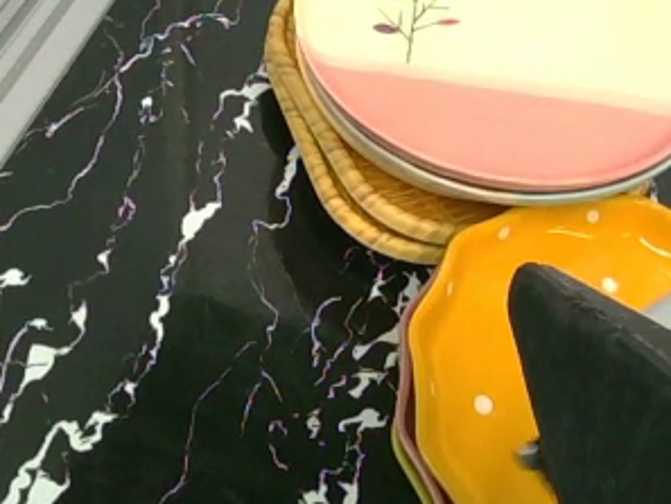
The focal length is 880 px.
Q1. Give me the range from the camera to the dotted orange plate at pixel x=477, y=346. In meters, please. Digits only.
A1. 0.397

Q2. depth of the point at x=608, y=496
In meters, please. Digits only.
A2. 0.116

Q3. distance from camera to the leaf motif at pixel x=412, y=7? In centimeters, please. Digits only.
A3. 44.9

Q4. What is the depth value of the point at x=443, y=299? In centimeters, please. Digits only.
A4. 39.5

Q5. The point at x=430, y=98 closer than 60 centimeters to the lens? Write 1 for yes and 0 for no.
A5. 1

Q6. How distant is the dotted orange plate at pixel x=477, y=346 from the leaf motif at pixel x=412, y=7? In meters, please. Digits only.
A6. 0.176

